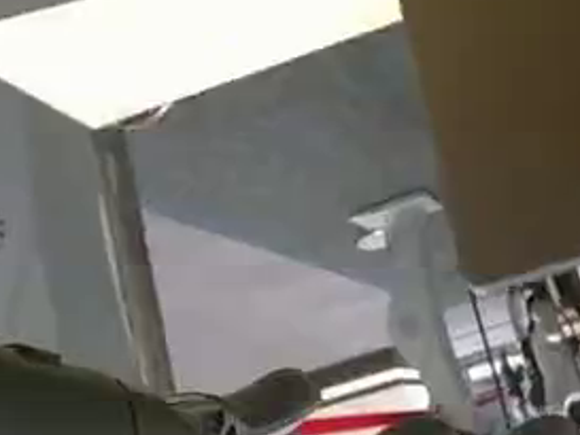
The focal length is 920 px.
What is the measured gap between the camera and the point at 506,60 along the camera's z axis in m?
0.301

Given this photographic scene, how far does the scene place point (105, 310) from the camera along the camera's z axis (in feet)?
4.847

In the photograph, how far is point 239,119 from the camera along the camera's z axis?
250.0cm

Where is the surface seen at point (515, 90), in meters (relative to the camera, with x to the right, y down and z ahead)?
(0.074, -0.042, 0.294)

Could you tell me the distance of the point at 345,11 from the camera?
0.570 m

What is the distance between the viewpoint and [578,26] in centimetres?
29.6

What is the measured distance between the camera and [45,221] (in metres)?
1.476

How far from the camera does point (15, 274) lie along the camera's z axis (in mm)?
1464

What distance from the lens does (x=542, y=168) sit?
27.5 cm

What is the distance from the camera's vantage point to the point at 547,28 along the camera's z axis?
301 mm
